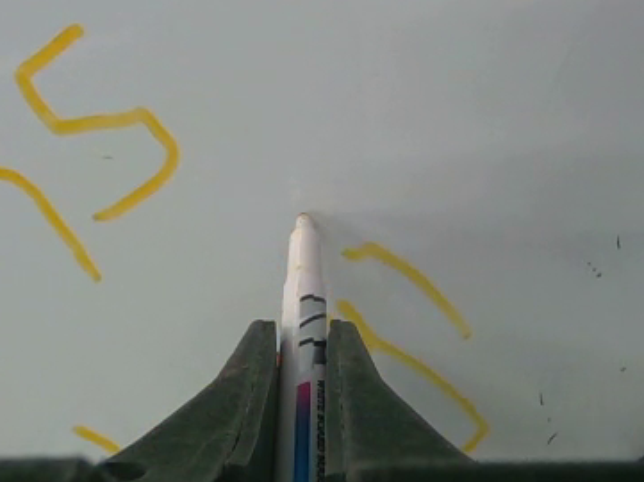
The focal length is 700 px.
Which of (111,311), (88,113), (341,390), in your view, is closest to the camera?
(341,390)

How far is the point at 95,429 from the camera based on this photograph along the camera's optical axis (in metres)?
0.220

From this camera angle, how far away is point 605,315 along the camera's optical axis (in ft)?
0.680

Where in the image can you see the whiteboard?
(512, 9)

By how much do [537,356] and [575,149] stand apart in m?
0.065

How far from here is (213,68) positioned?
0.177m

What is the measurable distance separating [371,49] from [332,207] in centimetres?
4.4

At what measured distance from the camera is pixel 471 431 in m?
0.224

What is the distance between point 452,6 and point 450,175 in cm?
4.4

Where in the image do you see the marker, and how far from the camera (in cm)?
(304,286), 15.5 cm

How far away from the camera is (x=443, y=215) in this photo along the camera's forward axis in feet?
0.636

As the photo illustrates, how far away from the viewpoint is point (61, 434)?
0.724 feet

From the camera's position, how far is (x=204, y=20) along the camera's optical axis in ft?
0.567

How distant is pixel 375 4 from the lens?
172 mm

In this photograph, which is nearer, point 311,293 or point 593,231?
point 311,293

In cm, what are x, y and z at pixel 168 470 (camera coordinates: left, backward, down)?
(1.7, -7.6, 2.5)

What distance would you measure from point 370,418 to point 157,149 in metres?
0.114

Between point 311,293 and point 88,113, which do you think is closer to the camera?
point 311,293

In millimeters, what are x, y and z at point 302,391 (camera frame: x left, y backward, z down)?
(3, -117, 25)
